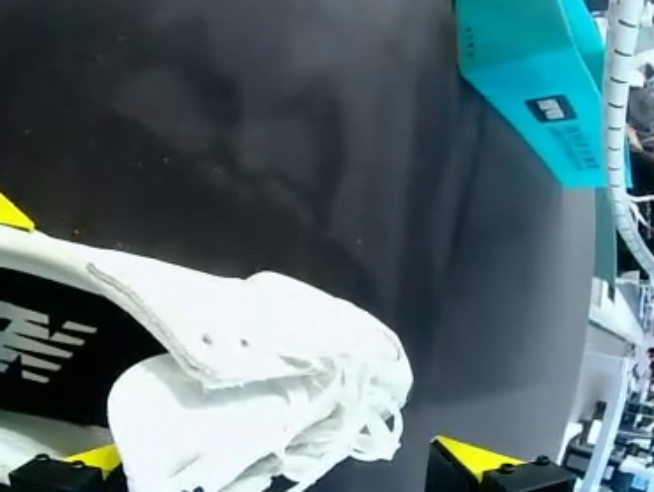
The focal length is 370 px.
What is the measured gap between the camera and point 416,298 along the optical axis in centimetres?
30.7

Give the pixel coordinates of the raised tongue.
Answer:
[182, 466]

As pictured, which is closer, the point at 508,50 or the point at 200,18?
the point at 200,18

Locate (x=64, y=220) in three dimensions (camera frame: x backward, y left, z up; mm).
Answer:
(-153, 130, 18)

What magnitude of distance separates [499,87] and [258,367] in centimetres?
41.0

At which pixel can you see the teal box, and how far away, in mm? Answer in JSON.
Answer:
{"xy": [534, 59], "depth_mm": 300}

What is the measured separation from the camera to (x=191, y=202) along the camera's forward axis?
0.196 m

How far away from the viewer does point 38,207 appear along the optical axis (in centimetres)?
14.5

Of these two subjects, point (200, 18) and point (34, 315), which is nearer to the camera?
point (34, 315)

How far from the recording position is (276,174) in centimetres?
22.9

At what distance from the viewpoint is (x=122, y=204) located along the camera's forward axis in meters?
0.173

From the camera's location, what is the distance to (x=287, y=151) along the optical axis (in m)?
0.234

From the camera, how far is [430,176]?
12.67 inches

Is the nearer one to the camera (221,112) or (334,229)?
(221,112)

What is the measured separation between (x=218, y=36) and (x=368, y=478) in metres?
0.359

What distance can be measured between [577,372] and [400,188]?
2.373ft

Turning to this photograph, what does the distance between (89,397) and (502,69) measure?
43.8 cm

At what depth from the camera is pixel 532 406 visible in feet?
1.650

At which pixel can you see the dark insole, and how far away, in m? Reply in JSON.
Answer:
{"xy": [6, 340], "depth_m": 0.100}

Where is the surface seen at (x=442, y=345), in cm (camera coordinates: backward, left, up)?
(-33.1, -11.1, -9.1)
